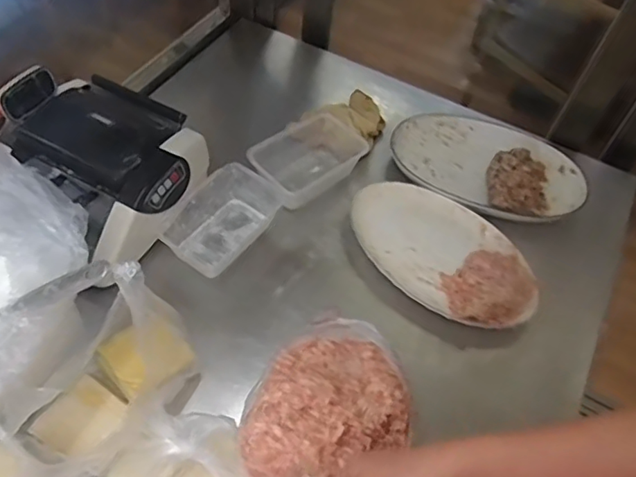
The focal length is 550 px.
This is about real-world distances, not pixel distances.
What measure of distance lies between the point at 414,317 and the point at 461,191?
233 mm

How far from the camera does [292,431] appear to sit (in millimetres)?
552

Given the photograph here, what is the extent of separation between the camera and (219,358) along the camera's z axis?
0.687 m

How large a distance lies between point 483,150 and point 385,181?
0.196 metres

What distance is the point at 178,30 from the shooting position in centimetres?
226.0

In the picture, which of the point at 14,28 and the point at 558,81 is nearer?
the point at 558,81

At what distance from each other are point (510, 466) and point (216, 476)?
31.9 cm

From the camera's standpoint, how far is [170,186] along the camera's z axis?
71.3cm

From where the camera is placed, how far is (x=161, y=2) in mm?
2172

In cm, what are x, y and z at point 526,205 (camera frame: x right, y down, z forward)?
(31.5, -5.0, 83.9)

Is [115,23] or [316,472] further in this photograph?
[115,23]

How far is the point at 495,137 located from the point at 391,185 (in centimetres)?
23.2

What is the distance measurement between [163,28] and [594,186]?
73.01 inches

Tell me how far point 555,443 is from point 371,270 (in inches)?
15.67

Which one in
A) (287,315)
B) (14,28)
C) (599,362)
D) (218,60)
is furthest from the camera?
(14,28)

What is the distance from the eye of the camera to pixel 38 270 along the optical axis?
1.772ft

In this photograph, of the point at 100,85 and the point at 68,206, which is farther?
the point at 100,85

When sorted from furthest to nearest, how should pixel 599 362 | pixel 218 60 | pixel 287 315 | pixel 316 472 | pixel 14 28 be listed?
pixel 14 28 → pixel 599 362 → pixel 218 60 → pixel 287 315 → pixel 316 472

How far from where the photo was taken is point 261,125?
154.4cm

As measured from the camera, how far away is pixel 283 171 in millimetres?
860

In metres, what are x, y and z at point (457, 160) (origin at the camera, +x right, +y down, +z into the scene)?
(0.233, -0.130, 0.926)

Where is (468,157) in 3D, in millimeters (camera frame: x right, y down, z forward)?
(252, -136, 927)

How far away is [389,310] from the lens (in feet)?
2.446
